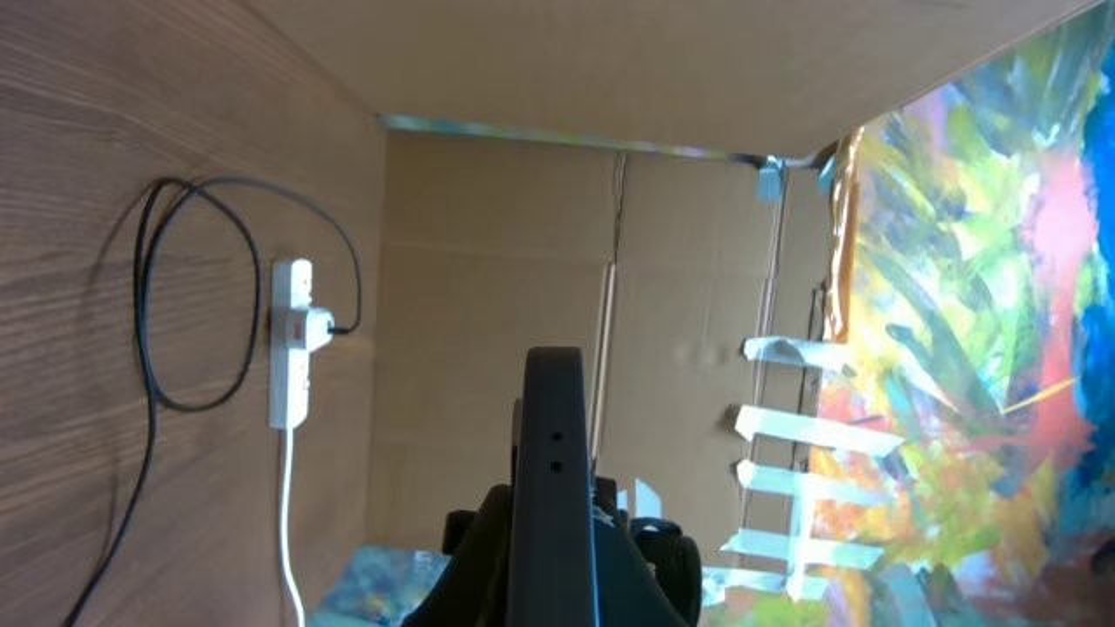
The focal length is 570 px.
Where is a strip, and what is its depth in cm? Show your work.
Location: (776, 424)
Edges: (738, 421), (896, 447)
Apparent span = √((896 - 738)² + (447 - 421)²) = 160 px
True span ≈ 31.9 cm
Distance from the camera = focal length × true span / apparent span = 570 × 31.9 / 160 = 113.6 cm
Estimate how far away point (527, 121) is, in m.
0.948
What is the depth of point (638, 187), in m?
1.051
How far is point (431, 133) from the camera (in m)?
1.041
